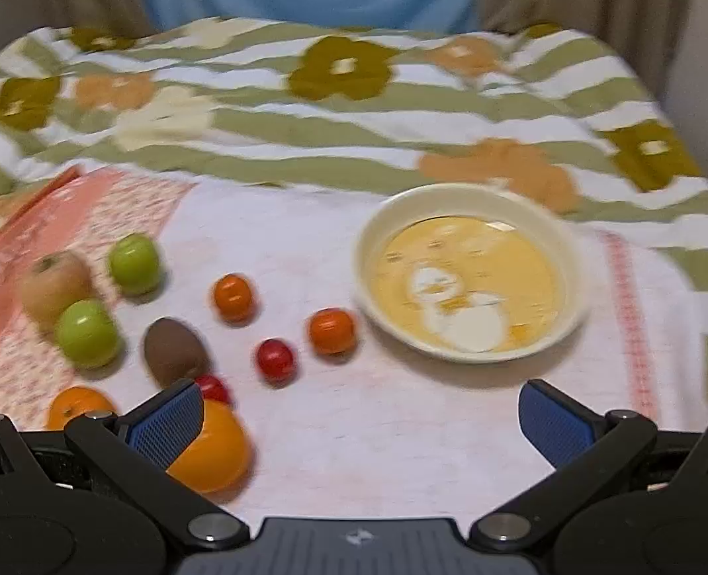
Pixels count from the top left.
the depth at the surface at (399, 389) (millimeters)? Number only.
355
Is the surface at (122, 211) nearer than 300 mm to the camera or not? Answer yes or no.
No.
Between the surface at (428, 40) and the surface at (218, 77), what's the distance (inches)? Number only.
23.0
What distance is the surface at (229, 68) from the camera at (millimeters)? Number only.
1113
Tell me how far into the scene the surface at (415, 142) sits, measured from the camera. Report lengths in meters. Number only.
0.889
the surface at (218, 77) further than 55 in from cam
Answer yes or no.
No.
